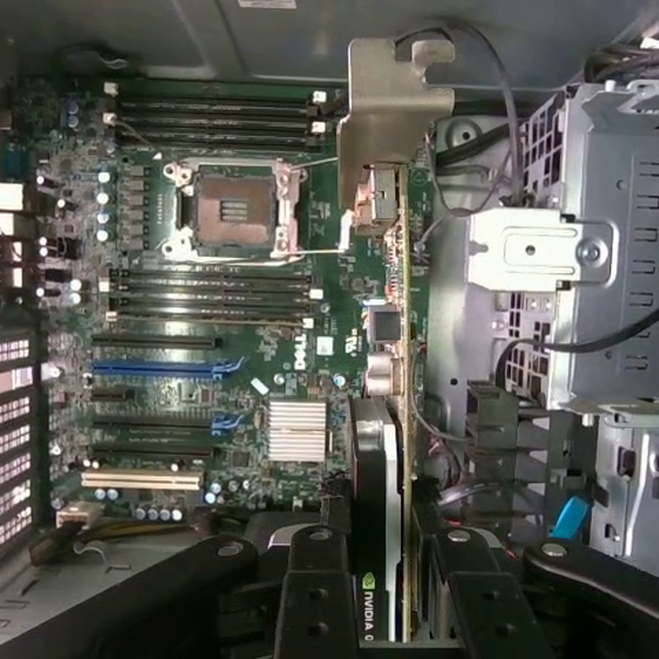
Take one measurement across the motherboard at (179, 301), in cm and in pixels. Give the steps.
Real size ≈ 30.2 cm
Edges: (6, 301), (426, 301)
Size in pixels = 426 - 6 = 420 px
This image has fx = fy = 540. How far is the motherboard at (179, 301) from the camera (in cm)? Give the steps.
Depth = focal length · real size / size in pixels = 540 · 30.2 / 420 = 38.8 cm
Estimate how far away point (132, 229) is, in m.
0.384
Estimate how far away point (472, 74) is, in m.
0.360
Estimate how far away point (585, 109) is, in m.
0.276
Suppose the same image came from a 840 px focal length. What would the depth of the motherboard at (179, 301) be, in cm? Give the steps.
Depth = focal length · real size / size in pixels = 840 · 30.2 / 420 = 60.4 cm
